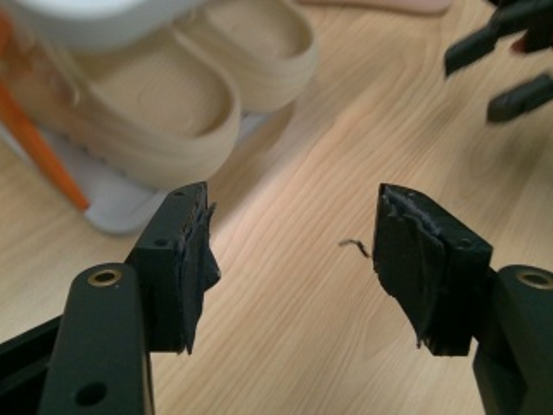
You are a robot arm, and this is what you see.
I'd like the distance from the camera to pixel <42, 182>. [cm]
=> ~24.1 centimetres
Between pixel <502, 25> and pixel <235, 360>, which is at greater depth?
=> pixel <502, 25>
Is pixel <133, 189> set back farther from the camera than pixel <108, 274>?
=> yes
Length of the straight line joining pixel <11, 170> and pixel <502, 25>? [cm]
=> ~36.1 centimetres
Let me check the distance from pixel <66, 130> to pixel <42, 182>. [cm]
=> ~4.0 centimetres
